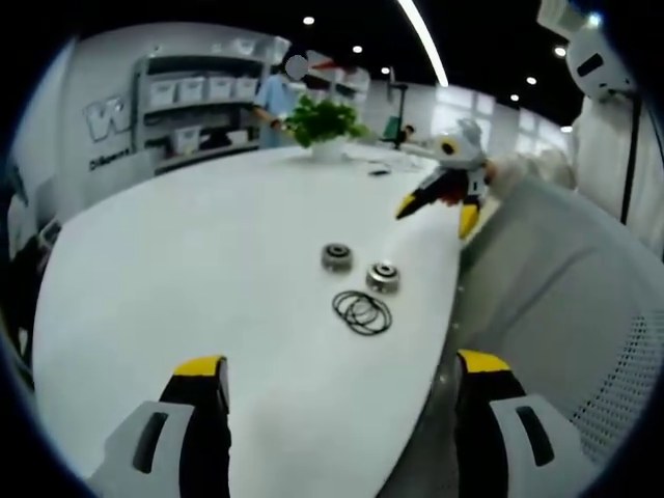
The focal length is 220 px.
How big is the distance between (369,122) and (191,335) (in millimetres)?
4885

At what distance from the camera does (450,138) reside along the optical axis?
0.267 m

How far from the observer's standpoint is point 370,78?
3.614 meters

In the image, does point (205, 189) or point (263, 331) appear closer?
point (263, 331)

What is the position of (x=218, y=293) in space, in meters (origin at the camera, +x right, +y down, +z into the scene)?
(-0.135, 0.043, 0.222)

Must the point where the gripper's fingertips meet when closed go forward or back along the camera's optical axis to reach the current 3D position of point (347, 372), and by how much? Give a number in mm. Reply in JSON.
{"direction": "forward", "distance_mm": 48}

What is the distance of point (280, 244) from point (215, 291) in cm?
12.4

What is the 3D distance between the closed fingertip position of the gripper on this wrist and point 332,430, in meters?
0.067

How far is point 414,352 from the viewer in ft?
0.602

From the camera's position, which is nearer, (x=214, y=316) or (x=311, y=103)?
(x=214, y=316)

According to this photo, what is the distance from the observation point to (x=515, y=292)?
6.93 inches

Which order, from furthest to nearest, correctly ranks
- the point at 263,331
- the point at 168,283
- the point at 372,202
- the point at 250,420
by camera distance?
the point at 372,202 → the point at 168,283 → the point at 263,331 → the point at 250,420

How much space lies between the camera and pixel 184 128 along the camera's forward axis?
5.625 ft

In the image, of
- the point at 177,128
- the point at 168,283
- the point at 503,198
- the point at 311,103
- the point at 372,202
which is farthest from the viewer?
the point at 177,128

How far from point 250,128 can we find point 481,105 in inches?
171.91

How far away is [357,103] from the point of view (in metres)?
3.663

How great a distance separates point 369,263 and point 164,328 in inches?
10.53

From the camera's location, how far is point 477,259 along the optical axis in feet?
1.074

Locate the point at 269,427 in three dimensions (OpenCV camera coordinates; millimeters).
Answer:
(-48, 123, 116)

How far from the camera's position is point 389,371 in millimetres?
166

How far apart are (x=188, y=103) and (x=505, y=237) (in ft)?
7.808

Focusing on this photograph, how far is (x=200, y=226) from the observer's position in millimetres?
348

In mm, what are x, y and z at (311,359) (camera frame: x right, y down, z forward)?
(-21, 89, 172)

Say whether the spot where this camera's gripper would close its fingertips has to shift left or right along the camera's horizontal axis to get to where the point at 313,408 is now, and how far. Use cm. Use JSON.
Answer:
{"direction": "left", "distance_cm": 2.1}

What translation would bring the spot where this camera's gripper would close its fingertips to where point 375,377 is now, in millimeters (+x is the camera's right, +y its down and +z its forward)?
(28, 43, 46)

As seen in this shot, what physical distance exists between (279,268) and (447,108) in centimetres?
494.1

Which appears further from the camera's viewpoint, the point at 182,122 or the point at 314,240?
the point at 182,122
